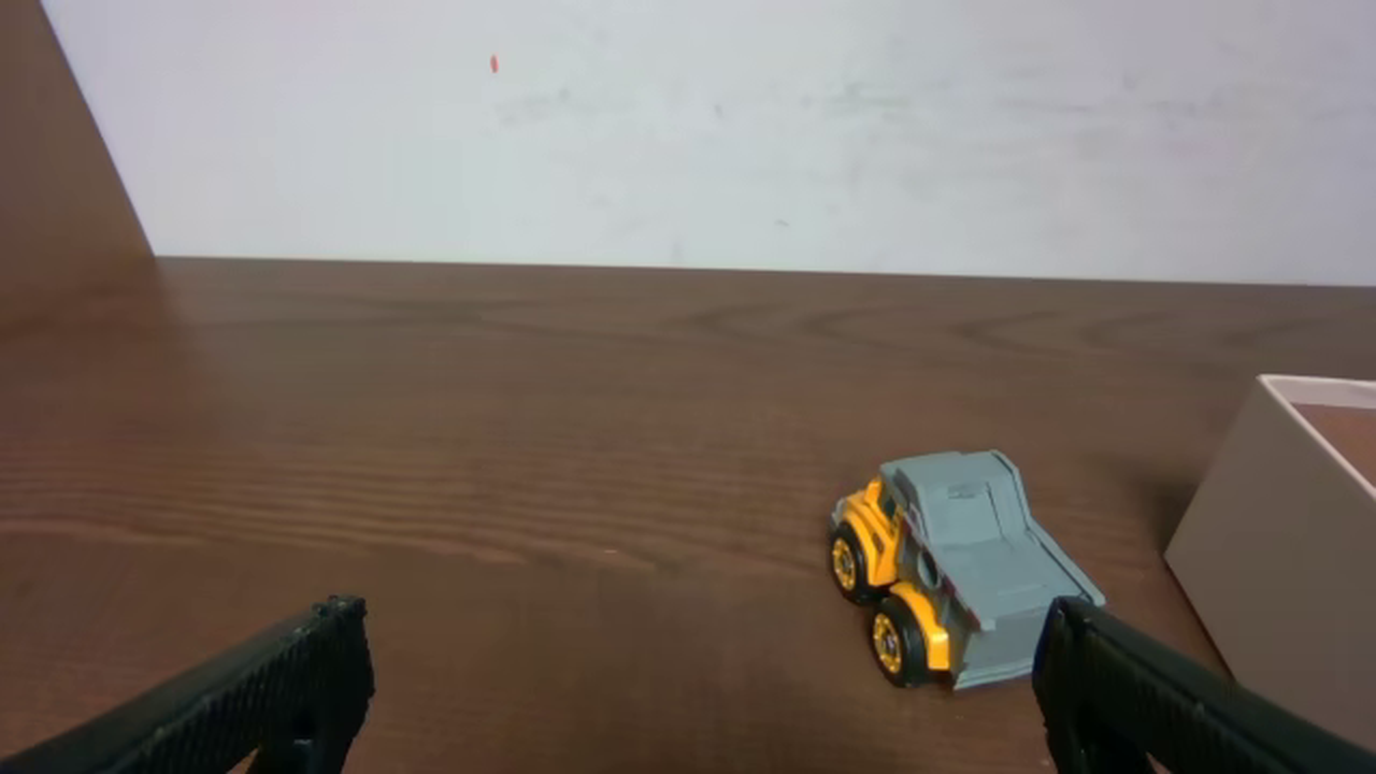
the truck measured width ... 8cm
